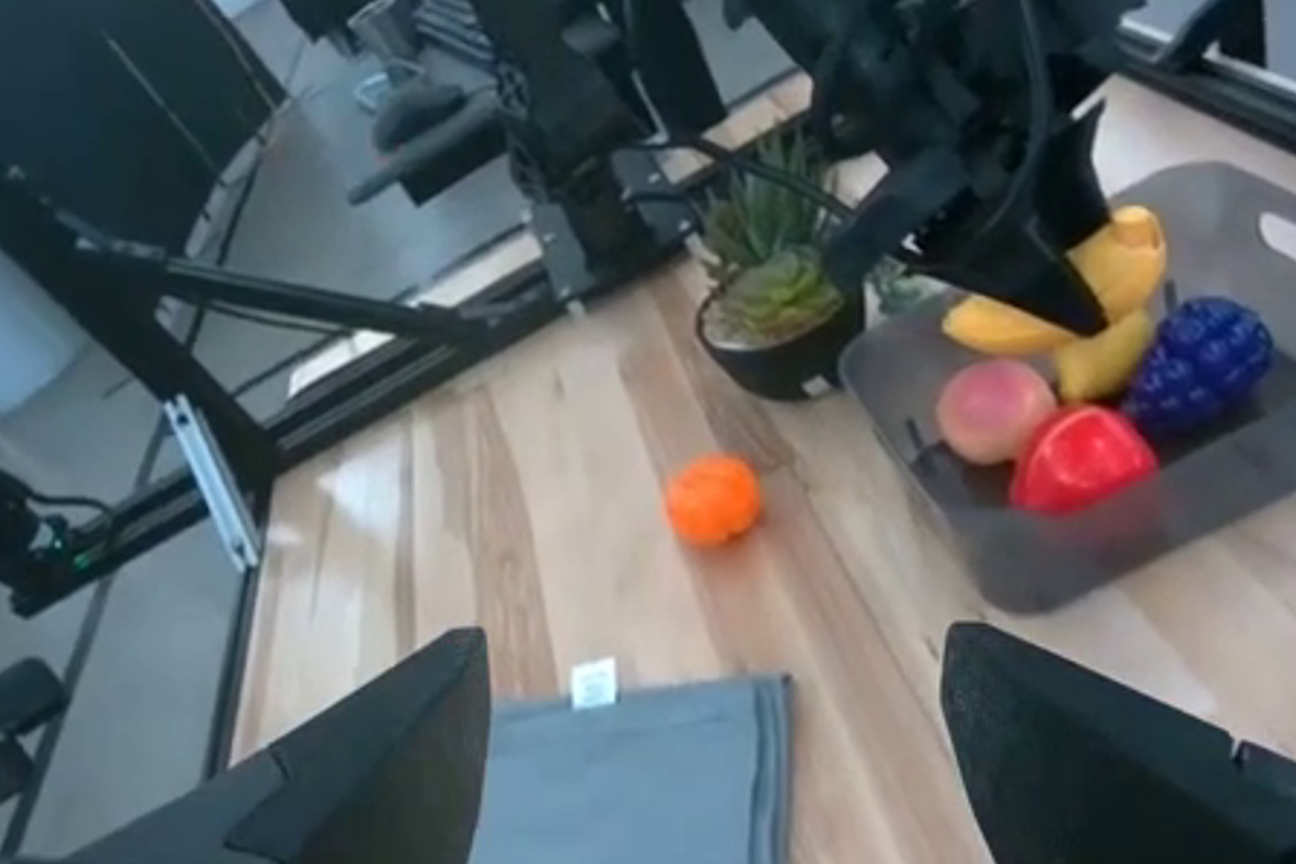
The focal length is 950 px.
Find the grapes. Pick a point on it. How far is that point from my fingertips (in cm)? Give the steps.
Where the fingertips would meet: pixel (723, 659), depth: about 10.9 cm
Grapes: pixel (1195, 363), depth: about 40.5 cm
Forward = object depth - fingertip depth = 40.5 - 10.9 = 29.6 cm
Right of the fingertips: about 23.3 cm
Down from the fingertips: about -7.7 cm
Distance = sqrt(forward^2 + right^2 + down^2) = sqrt(29.6^2 + 23.3^2 + (-7.7)^2) = 38.4 cm
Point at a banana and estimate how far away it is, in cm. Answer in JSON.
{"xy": [1114, 262], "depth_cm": 36.5}
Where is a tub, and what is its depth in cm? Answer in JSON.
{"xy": [1280, 433], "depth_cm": 36.2}
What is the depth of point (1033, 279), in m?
0.37
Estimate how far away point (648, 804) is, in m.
0.42
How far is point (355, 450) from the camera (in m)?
0.79
